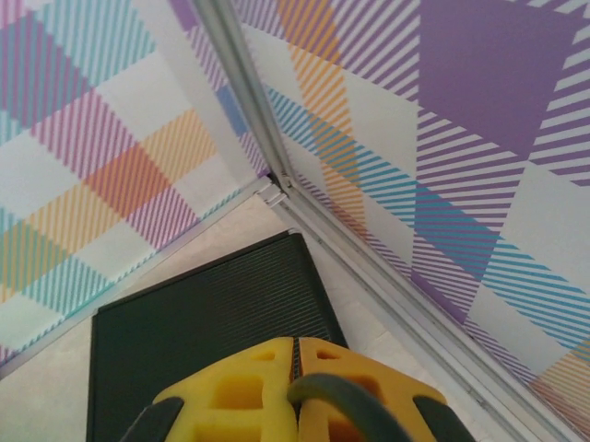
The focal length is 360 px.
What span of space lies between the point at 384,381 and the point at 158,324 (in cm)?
42.1

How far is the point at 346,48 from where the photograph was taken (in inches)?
11.85

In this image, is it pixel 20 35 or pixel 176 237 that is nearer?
pixel 20 35

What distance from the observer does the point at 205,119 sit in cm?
52.7

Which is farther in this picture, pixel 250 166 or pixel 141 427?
pixel 250 166

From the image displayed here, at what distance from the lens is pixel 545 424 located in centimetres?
37.1

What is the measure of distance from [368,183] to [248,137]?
0.796ft

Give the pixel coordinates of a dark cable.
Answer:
(369, 398)

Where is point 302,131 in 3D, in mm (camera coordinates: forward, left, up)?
(495, -17, 125)

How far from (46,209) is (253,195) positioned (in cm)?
29.2

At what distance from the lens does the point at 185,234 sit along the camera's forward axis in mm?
623

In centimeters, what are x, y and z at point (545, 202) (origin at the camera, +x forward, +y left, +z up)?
(23.0, -16.3, 1.3)

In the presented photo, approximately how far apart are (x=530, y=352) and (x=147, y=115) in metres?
0.521

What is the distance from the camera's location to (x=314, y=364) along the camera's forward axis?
0.075 meters

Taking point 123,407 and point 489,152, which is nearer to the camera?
point 489,152

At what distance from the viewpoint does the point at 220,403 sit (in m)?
0.070

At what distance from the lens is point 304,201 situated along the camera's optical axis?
2.013 ft

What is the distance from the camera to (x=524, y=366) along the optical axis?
1.270 ft
